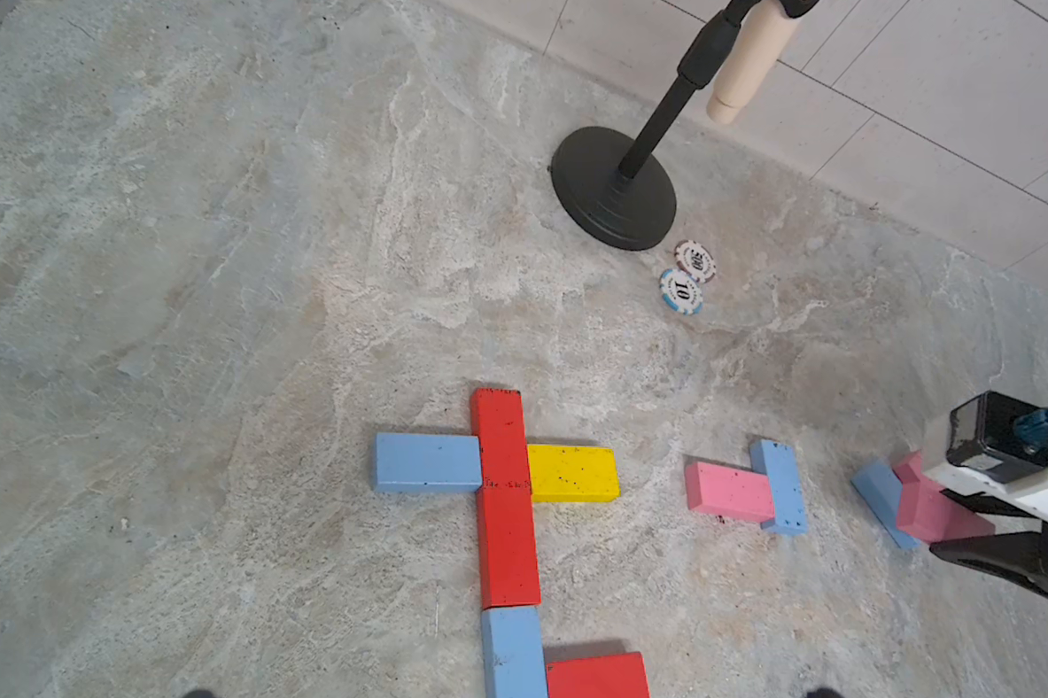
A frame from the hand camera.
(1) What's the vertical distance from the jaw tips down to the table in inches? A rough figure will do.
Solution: 9
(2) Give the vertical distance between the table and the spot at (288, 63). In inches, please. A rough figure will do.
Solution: 0
